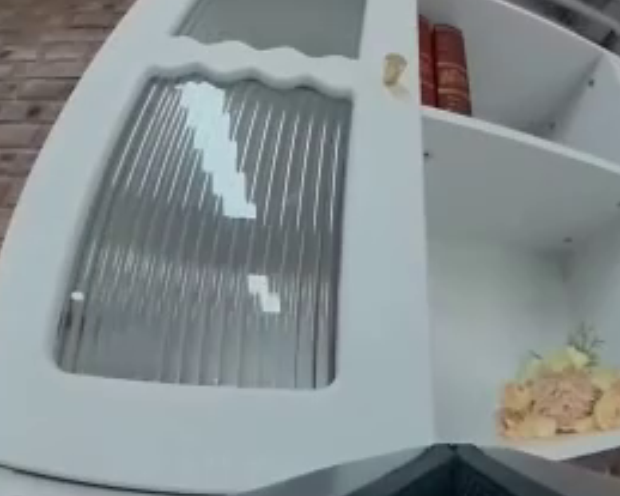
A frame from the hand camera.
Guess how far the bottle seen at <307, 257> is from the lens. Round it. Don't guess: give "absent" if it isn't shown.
absent

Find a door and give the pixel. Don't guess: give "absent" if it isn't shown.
<221, 240>

